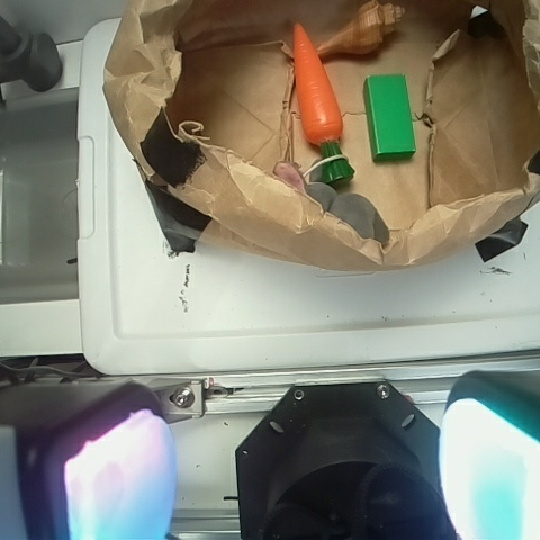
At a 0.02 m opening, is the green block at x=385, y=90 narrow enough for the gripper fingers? nope
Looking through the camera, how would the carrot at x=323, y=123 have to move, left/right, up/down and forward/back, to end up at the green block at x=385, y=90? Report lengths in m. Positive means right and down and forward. [0.047, -0.030, 0.010]
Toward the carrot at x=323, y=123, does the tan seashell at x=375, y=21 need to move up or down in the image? down
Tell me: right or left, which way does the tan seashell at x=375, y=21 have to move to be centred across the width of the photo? left
